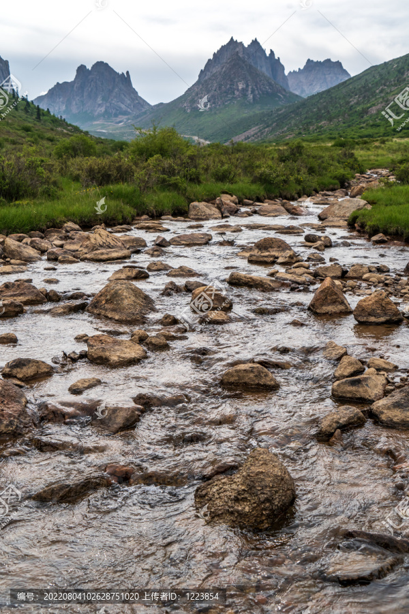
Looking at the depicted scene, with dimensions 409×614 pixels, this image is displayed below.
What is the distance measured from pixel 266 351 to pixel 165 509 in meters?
3.81

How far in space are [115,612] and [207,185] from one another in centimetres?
2498

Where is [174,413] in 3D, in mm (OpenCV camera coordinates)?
(-357, 1275, 5320)

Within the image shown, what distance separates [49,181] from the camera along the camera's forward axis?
20219 millimetres

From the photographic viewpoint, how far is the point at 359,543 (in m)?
3.29

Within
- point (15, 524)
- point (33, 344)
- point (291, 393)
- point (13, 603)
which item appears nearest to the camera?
point (13, 603)

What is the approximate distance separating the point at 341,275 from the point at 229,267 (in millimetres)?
3182

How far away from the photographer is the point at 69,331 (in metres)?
7.95

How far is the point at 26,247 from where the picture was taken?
44.6 ft

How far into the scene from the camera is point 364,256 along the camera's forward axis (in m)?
14.0

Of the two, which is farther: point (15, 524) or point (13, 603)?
point (15, 524)

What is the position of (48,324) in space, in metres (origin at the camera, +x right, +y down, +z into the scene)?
(-2.92, 0.33, 8.30)

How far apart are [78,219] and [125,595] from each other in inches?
661

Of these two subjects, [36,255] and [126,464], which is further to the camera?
[36,255]

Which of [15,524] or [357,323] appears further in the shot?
[357,323]

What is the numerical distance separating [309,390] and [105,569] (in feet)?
11.5

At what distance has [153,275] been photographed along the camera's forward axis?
39.6 feet

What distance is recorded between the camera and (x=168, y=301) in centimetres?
973

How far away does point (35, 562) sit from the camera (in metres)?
3.15

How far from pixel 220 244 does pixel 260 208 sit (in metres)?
8.90

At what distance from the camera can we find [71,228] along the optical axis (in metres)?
17.1

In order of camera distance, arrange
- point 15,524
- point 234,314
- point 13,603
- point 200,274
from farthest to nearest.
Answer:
point 200,274
point 234,314
point 15,524
point 13,603

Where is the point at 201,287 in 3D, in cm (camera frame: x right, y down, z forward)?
(-7, -43, 971)
